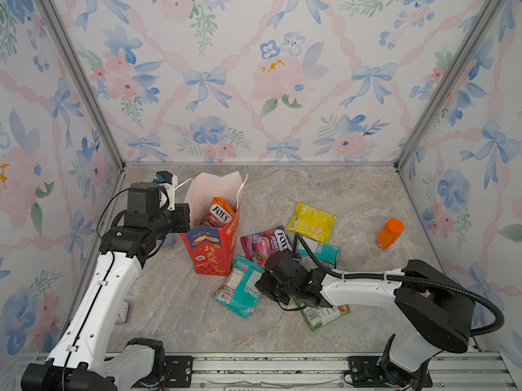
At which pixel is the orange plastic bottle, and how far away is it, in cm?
(392, 229), 91.5 cm
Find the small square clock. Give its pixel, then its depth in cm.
(121, 317), 81.5 cm
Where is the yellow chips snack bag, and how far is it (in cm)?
(308, 222), 100.9 cm
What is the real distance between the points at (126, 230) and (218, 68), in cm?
64.9
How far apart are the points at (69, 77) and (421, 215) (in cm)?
133.1
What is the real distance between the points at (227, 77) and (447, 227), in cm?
89.7
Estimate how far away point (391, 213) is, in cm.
107.9
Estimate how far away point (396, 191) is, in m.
1.141
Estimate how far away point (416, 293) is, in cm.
46.4
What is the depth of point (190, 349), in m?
0.792
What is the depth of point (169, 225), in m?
0.655
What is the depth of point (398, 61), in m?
0.941
